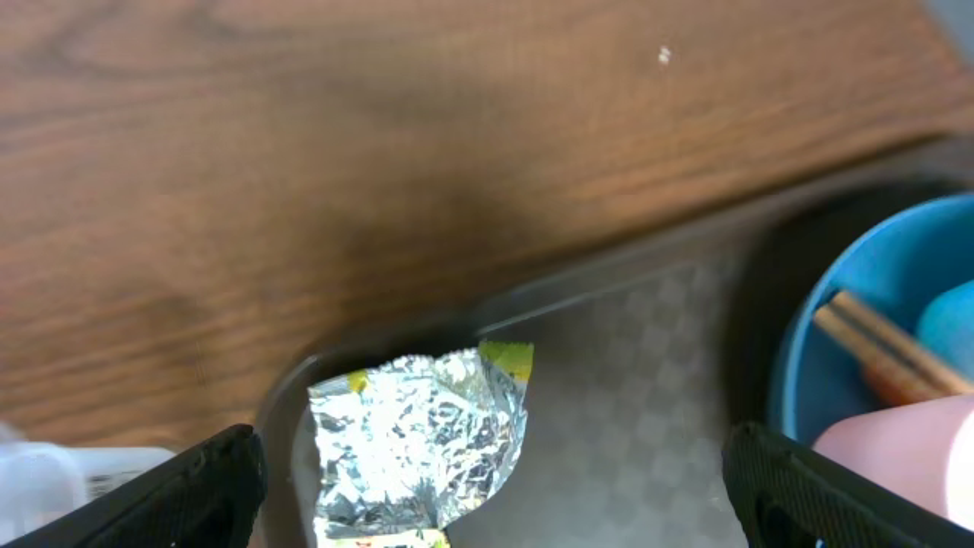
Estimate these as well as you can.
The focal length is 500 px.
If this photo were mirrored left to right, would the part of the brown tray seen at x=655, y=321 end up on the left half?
yes

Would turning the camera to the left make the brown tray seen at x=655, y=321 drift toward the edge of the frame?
yes

